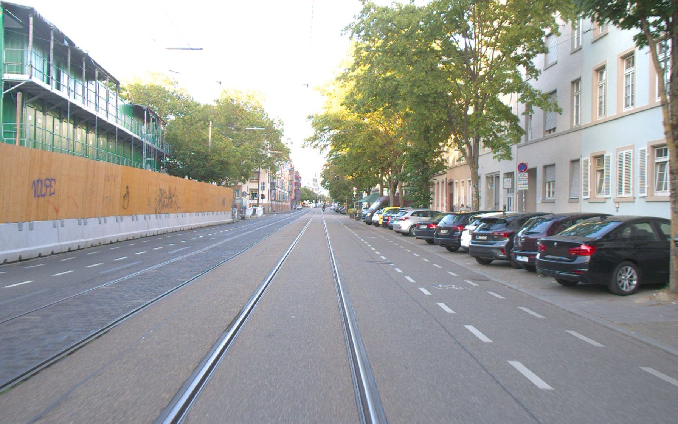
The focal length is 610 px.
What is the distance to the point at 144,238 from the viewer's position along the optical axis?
28.3 m

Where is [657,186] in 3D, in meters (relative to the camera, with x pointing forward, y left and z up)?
(20.16, -10.51, 0.81)

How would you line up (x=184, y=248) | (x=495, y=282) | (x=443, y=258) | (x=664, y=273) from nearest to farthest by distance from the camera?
1. (x=664, y=273)
2. (x=495, y=282)
3. (x=443, y=258)
4. (x=184, y=248)

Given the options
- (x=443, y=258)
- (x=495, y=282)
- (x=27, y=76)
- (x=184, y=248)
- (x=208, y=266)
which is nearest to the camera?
(x=495, y=282)

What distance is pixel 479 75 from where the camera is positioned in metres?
23.7

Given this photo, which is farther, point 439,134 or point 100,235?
point 439,134

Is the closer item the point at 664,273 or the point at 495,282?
the point at 664,273

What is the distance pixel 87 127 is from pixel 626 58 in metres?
28.9

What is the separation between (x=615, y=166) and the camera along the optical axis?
74.5 ft

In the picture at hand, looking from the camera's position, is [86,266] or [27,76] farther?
[27,76]

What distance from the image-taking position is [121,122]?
39889 millimetres

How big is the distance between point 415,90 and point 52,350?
1762cm

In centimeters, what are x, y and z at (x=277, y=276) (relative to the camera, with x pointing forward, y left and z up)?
(1352, 136, -136)

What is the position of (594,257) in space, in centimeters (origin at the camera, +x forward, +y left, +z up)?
(1171, -489, -82)

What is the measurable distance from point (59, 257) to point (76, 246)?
1.35m

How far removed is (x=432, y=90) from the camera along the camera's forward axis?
22201mm

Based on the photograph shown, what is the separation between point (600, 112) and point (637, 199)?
480 cm

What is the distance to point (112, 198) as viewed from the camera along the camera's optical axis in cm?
2424

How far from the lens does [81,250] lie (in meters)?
20.9

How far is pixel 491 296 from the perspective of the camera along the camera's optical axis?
11.6 metres

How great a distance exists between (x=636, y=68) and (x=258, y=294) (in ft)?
55.0

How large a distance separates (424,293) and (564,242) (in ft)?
10.1

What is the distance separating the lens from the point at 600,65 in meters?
23.9
